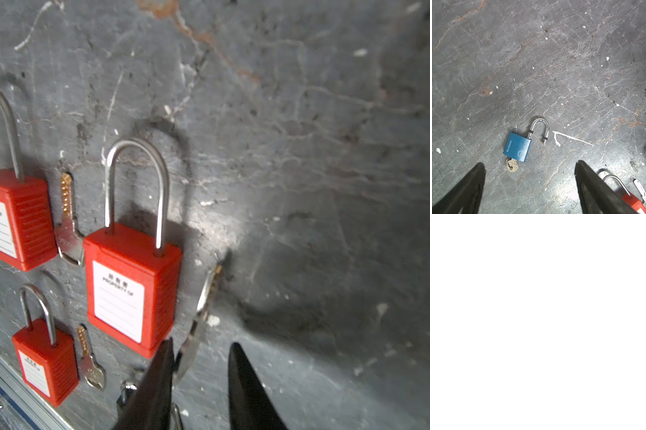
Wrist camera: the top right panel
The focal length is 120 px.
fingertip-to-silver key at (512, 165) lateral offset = 0.028 m left
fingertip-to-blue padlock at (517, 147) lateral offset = 0.018 m left
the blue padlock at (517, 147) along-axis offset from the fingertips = 0.078 m
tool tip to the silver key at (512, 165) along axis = 0.072 m
